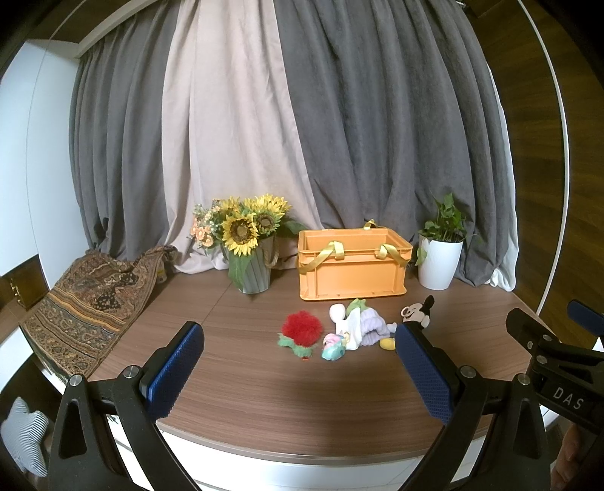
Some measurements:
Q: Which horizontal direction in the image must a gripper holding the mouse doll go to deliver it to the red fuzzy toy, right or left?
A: Left.
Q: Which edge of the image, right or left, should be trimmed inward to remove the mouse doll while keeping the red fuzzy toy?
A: Right.
